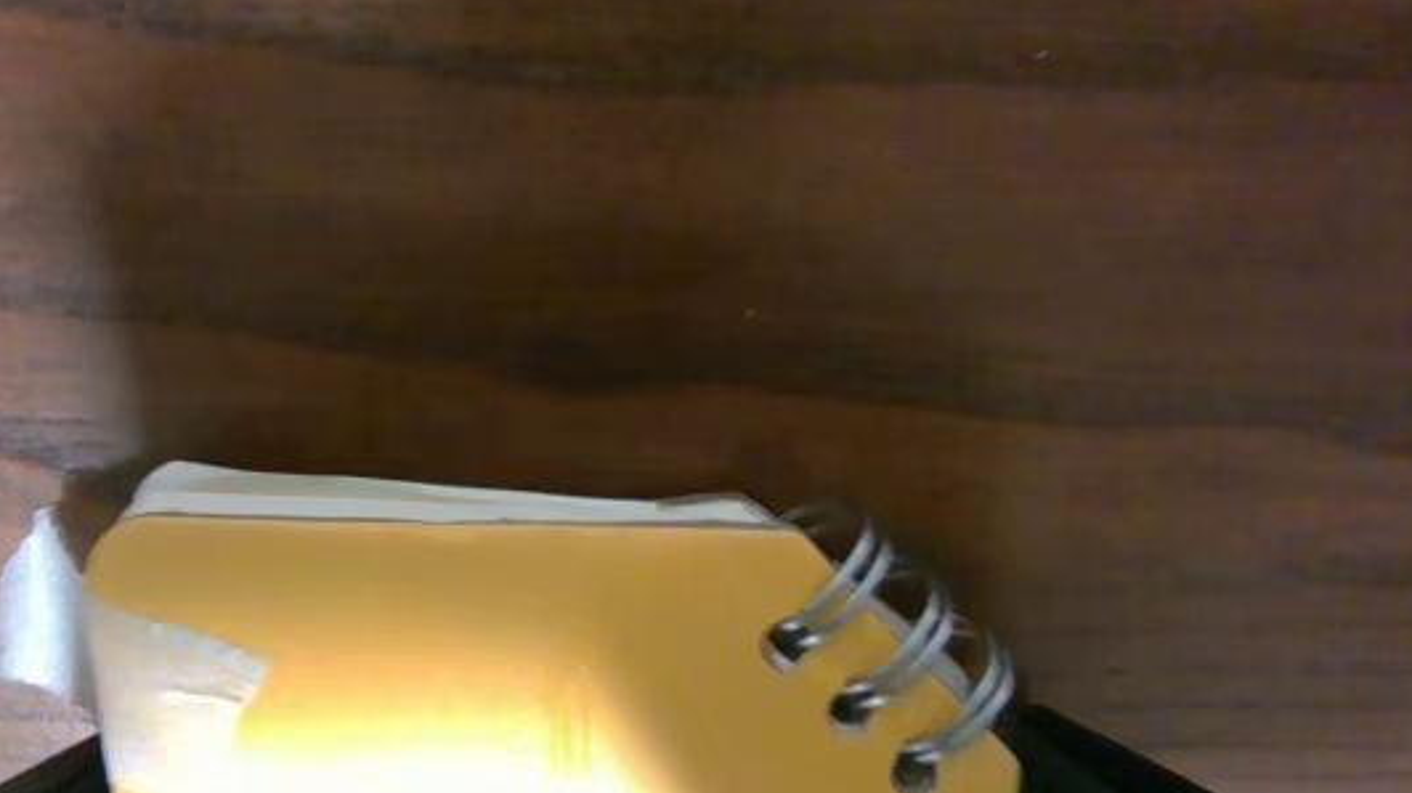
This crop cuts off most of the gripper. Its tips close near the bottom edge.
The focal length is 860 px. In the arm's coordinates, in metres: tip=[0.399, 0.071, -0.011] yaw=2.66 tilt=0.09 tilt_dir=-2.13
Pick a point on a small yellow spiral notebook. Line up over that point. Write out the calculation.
Small yellow spiral notebook: pixel (494, 714)
Going straight down, the gripper lands at: (582, 776)
Gap right in the picture ≈ -0.007 m
Gap up in the picture ≈ 0.021 m
Picture right, in the arm's axes = (cos(yaw), sin(yaw)) = (cos(2.66), sin(2.66)) = (-0.886, 0.463)
Picture up, in the arm's axes = (-sin(yaw), cos(yaw)) = (-0.463, -0.886)
Move = gap right × picture right + gap up × picture up = -0.007 × (-0.886, 0.463) + 0.021 × (-0.463, -0.886) = (-0.004, -0.022) m
New position = tip + move = (0.399, 0.071) + (-0.004, -0.022) = (0.395, 0.049) m
Distance to move = √((-0.004)² + (-0.022)²) = 0.022 m
Already lined up (within 0.02 m)? 0.022 ≥ 0.02, so no
